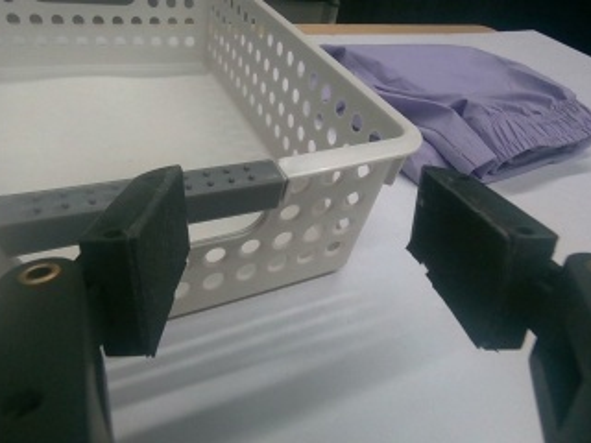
viewer distance to the garment located at [479, 106] - 30 cm
viewer distance to the spot at pixel [294, 264] - 18 cm
distance between the spot at pixel [373, 107] and the garment located at [479, 106] - 17 cm
the spot at pixel [60, 272] → the spot at pixel [359, 19] length - 189 cm
farther one between the spot at pixel [187, 82] and the spot at pixel [241, 414] - The spot at pixel [187, 82]
closest to lens, the spot at pixel [60, 272] or the spot at pixel [373, 107] - The spot at pixel [60, 272]
the spot at pixel [381, 294] → the spot at pixel [294, 264] length - 5 cm
the spot at pixel [381, 294] camera range - 20 cm
